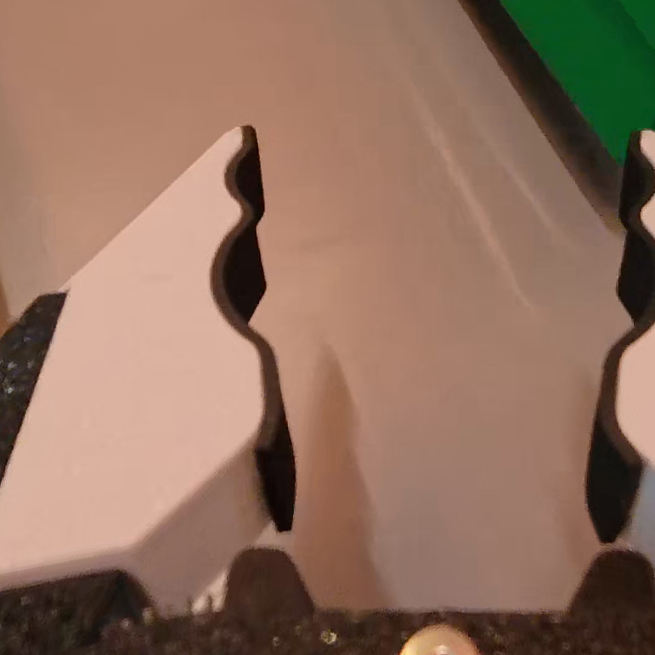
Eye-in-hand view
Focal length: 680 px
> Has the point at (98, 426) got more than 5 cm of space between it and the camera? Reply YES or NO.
YES.
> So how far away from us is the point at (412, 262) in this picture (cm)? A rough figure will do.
I'd say 25 cm.
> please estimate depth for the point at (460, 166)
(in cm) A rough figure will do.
About 27 cm.
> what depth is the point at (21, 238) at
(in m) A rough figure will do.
The camera is 0.26 m from the point at (21, 238).
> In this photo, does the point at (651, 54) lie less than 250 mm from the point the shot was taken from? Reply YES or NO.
YES.
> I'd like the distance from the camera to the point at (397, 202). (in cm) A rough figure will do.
26 cm, roughly.
